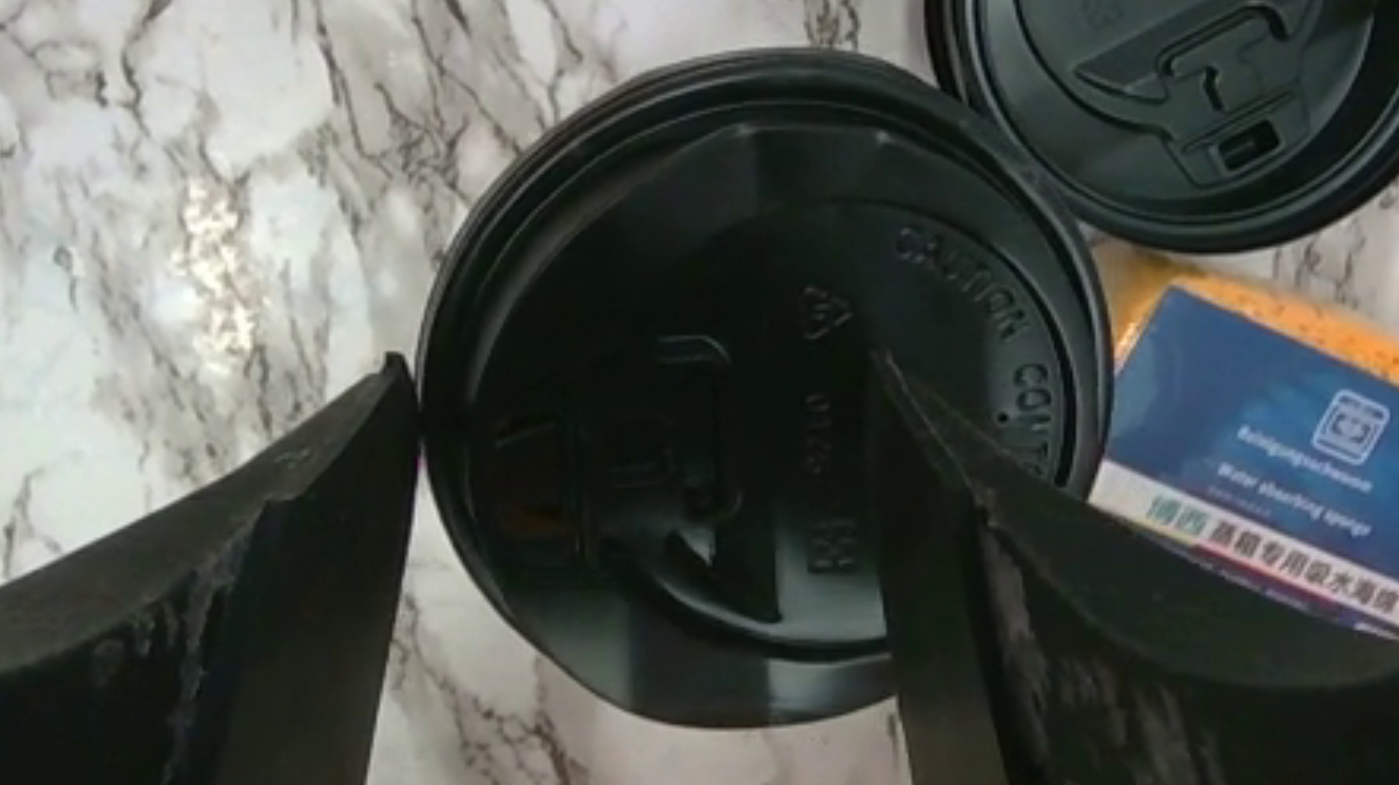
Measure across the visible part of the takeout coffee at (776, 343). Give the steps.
Actual size ≈ 8.5 cm
Opposite edges: (520, 631), (977, 118)
Size in the image = √((977 - 520)² + (631 - 118)²) = 687 px
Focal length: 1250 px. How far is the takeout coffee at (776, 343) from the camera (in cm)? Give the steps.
Distance = focal length · actual size / size in the image = 1250 · 8.5 / 687 = 15.5 cm
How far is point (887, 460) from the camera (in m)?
0.133
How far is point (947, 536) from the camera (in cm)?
10.1
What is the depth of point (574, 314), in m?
0.146
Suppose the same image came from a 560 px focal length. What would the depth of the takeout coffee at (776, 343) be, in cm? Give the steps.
Distance = focal length · actual size / size in the image = 560 · 8.5 / 687 = 6.9 cm
